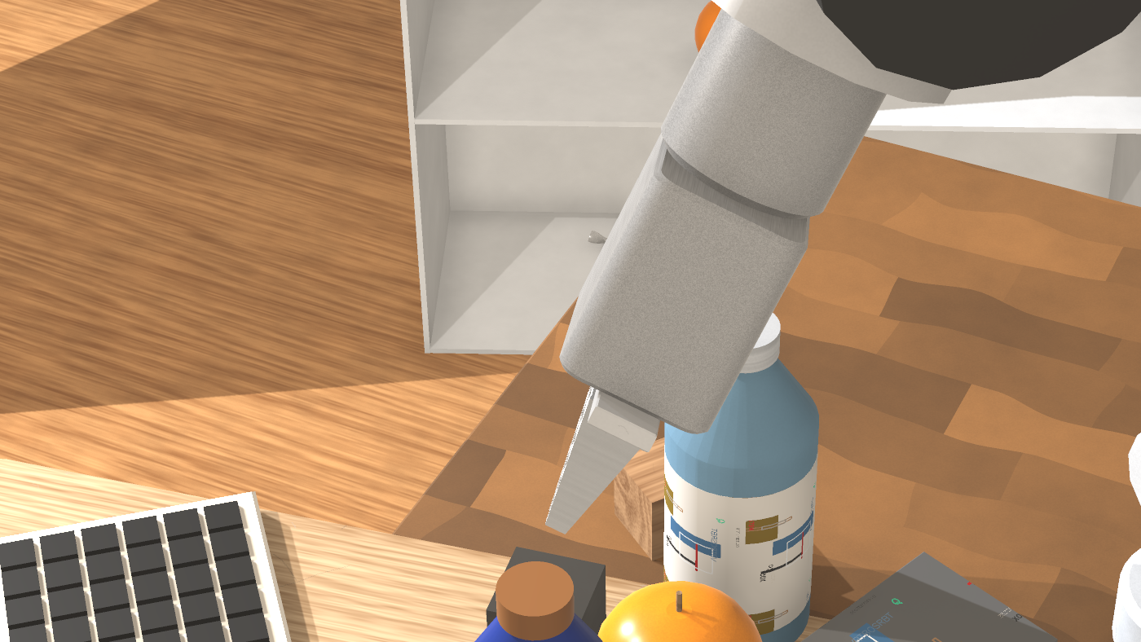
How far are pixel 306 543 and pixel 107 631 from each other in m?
0.110

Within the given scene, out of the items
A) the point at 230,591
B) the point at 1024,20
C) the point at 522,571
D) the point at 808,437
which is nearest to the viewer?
the point at 1024,20

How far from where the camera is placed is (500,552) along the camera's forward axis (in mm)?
1245

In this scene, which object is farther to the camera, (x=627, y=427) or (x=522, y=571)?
(x=522, y=571)

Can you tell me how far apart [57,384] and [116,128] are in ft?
1.430

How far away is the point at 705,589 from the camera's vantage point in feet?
3.711

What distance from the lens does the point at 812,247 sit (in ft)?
4.665

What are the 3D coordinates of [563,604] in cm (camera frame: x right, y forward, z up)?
(-0.3, 101.9, -10.8)

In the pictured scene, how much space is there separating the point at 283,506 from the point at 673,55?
560mm

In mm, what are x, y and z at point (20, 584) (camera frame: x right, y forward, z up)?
(-248, 1209, -119)

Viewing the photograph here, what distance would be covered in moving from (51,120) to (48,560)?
1.804m

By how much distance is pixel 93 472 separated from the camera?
250.9 cm

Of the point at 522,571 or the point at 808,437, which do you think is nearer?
the point at 522,571

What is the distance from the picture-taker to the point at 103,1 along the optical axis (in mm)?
3155

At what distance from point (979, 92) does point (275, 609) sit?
1419mm

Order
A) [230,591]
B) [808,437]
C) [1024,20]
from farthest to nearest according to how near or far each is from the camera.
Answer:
[230,591] → [808,437] → [1024,20]

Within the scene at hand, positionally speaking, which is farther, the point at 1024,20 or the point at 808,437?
the point at 808,437

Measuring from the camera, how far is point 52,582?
1.210 meters

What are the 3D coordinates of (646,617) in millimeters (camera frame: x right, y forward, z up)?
(32, 1115, -123)

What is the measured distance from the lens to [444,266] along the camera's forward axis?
2.736 m

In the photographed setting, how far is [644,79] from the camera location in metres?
2.504

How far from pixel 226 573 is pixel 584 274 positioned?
1.527 metres

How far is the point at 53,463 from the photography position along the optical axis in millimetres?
2520
